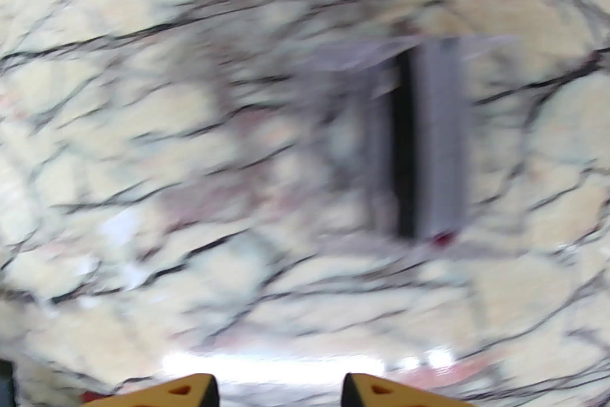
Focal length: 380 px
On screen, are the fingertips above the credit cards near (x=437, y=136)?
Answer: No.
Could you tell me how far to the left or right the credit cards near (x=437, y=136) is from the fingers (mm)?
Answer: The TCP must translate sideways to align with the credit cards near (x=437, y=136), by 61 millimeters right.
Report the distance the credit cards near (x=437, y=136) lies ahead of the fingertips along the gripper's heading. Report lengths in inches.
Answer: In the pointing direction, the distance still to close between the jaws and the credit cards near (x=437, y=136) is 3.1 inches.
